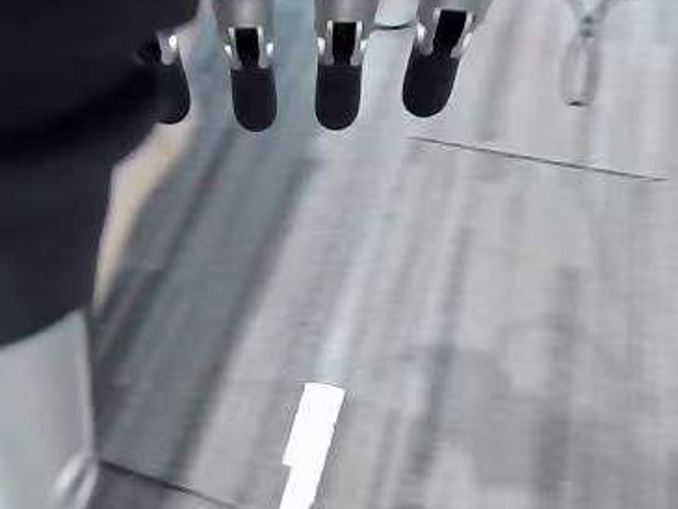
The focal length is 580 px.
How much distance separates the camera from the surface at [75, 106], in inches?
Approx. 2.6 in.
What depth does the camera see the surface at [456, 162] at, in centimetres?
Approx. 71.0 cm.
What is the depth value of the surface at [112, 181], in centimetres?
Approx. 7.6 cm.
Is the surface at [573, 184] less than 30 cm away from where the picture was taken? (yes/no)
No.
